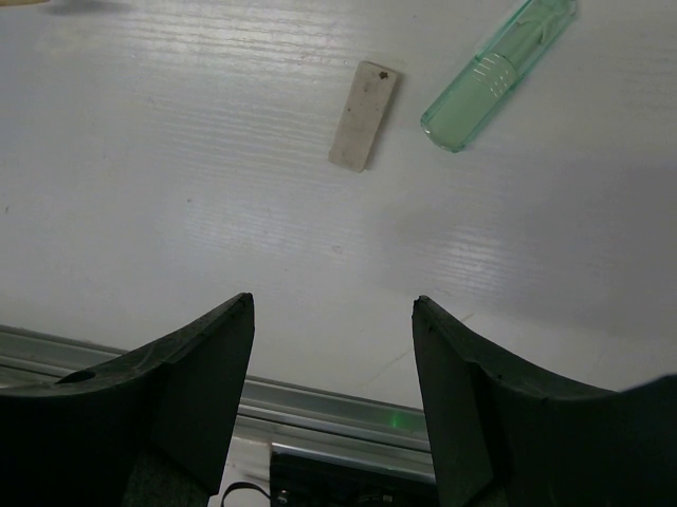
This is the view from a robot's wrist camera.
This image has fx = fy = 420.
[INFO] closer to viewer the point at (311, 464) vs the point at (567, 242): The point at (567, 242).
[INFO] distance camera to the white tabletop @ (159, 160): 25.7 cm.
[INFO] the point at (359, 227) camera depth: 25.2 cm.
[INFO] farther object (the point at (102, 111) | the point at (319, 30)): The point at (102, 111).
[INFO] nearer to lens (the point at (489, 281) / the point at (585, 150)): The point at (585, 150).
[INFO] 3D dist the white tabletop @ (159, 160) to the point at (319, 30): 12.6 cm.
